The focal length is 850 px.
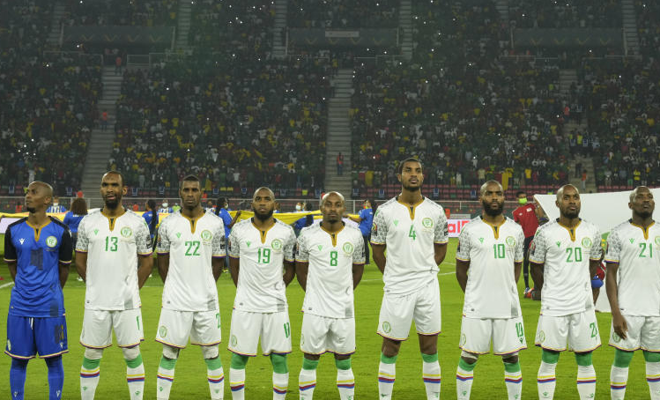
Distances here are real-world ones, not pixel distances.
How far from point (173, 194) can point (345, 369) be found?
27.7 metres

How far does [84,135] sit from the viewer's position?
1536 inches

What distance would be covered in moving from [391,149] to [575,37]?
1325 centimetres

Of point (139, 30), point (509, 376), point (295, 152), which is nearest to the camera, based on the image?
point (509, 376)

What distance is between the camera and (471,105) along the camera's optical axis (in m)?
39.4

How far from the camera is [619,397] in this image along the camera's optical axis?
7.65 m

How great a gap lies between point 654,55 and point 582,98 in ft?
17.4

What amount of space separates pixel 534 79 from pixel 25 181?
935 inches

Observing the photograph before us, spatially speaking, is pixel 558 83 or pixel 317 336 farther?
pixel 558 83

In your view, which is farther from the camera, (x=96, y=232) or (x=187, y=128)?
(x=187, y=128)

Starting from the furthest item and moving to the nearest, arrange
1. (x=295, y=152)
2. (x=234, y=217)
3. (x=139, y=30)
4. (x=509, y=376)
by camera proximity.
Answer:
(x=139, y=30) → (x=295, y=152) → (x=234, y=217) → (x=509, y=376)

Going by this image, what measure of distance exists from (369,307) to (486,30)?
31032 millimetres

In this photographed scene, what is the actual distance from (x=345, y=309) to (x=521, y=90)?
3454cm

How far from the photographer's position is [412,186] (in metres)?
7.71

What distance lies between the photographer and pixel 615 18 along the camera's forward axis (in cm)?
4444

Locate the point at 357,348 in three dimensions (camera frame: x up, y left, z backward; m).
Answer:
(-2.02, -0.37, -11.64)

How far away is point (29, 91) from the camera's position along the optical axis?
4081 cm

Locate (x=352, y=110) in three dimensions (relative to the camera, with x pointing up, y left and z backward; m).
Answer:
(4.17, -1.07, -39.83)

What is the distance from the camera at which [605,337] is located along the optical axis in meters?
12.1

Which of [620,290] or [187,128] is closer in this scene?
[620,290]

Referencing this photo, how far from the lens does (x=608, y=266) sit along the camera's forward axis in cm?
765

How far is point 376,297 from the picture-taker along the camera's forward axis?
670 inches

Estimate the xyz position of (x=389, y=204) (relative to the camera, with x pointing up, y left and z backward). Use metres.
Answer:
(-0.04, -0.54, -7.87)
